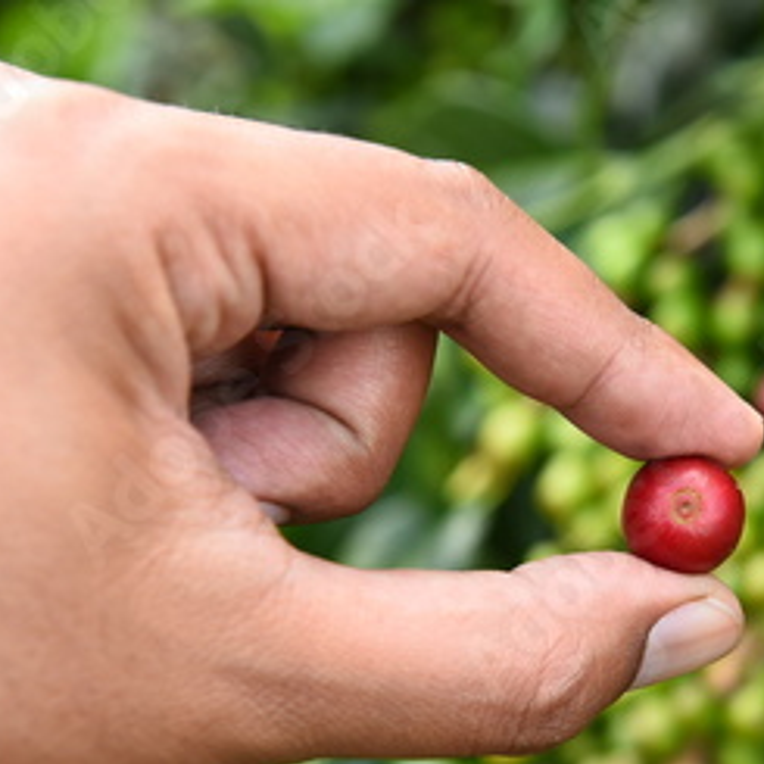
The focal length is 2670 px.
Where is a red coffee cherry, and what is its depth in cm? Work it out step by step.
Location: (684, 516)
Edge pixels: (625, 503), (740, 525)
Size in the image = sqrt((740 - 625)^2 + (525 - 503)^2) = 117 px
True size: about 1.4 cm
Distance = focal length * true size / size in the image = 2670 * 1.4 / 117 = 31.9 cm
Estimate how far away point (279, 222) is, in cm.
28.8
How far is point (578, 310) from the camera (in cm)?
30.8
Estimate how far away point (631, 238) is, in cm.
44.3
